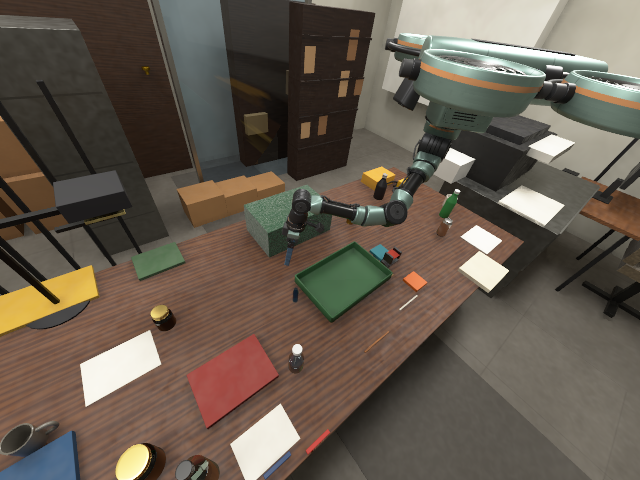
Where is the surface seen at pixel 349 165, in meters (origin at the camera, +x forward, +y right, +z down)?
(3.745, 0.443, -1.118)

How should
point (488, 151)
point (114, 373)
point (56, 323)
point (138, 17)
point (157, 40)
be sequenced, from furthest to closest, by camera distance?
1. point (157, 40)
2. point (138, 17)
3. point (488, 151)
4. point (56, 323)
5. point (114, 373)

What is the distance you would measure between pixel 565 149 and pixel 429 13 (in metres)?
2.557

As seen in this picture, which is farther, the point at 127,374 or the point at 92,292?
the point at 92,292

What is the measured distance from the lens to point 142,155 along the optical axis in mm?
2821

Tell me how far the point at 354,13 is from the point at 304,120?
106.3 cm

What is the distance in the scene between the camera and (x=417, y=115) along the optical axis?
158.13 inches

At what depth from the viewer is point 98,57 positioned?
2.179 meters

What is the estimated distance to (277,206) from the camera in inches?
53.26

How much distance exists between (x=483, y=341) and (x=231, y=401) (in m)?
1.902

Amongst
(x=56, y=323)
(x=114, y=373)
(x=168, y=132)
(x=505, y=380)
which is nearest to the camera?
(x=114, y=373)

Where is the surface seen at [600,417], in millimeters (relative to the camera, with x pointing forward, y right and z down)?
(1613, 1813, 1147)

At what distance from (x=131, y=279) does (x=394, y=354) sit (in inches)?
47.66

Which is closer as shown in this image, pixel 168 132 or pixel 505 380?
pixel 505 380

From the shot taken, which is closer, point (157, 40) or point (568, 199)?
point (568, 199)

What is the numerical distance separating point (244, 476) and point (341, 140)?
10.870ft

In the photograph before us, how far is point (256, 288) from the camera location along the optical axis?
117.9 cm

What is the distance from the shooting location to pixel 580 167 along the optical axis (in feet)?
9.155

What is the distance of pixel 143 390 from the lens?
2.775 feet

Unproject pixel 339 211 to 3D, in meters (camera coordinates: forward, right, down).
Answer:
(0.776, 0.061, -0.089)

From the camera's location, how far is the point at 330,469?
130.2cm

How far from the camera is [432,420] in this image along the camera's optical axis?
59.11 inches

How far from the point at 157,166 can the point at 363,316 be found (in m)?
3.083
